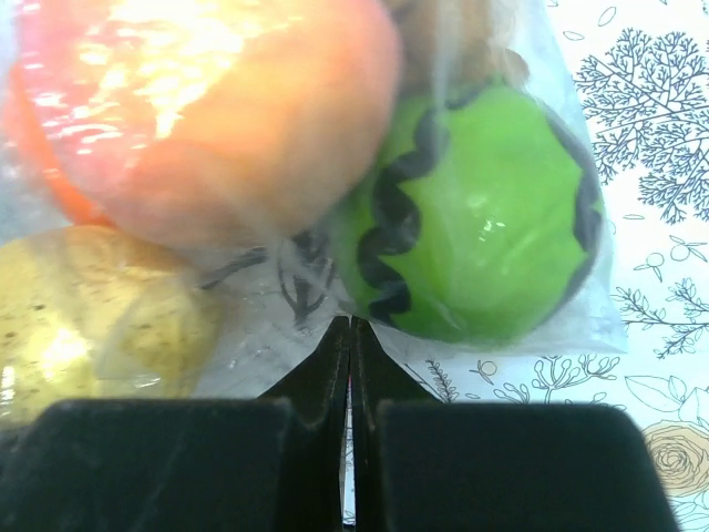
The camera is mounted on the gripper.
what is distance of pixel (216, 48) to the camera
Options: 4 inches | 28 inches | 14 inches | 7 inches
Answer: 4 inches
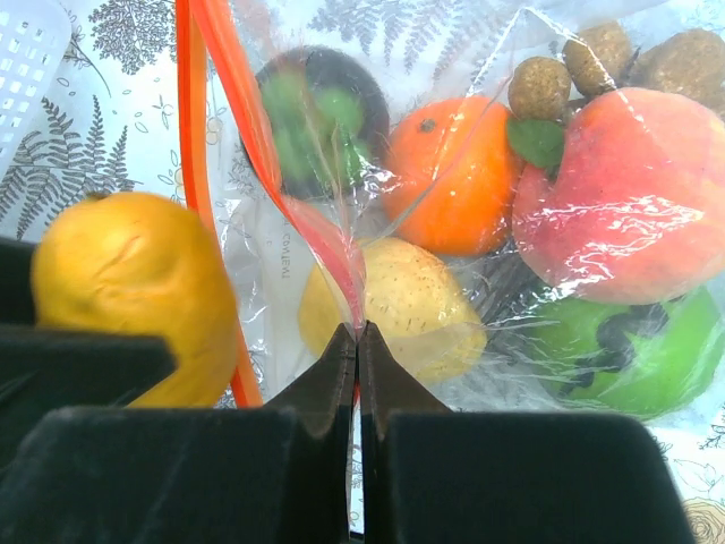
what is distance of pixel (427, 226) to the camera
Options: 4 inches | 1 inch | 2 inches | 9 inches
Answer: 9 inches
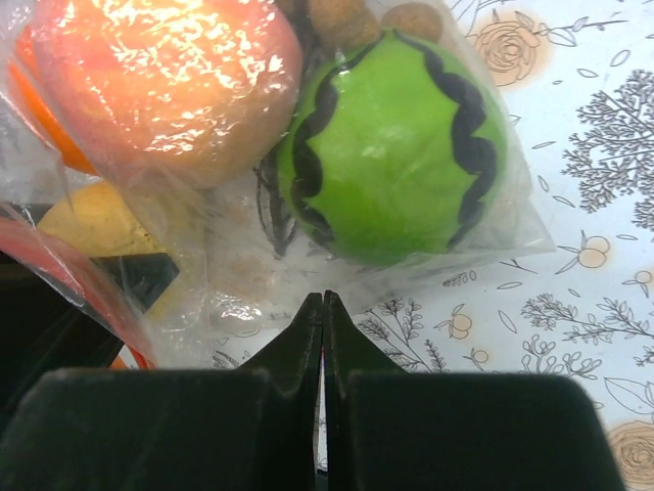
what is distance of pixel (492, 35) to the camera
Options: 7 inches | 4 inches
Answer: 7 inches
